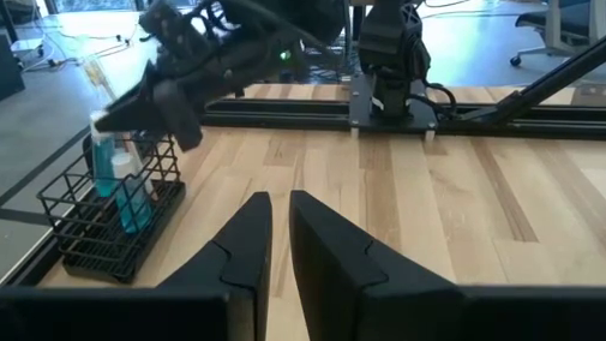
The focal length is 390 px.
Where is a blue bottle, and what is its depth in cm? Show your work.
Location: (133, 204)
Endpoints: (120, 150), (139, 229)
Apparent size = sqrt((139 - 120)**2 + (229 - 150)**2) = 81 px
Real size ~ 8.7 cm
Distance from the camera = focal length * real size / apparent size = 390 * 8.7 / 81 = 41.9 cm
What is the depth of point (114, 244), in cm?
40.4
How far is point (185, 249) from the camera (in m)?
0.415
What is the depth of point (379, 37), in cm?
52.5
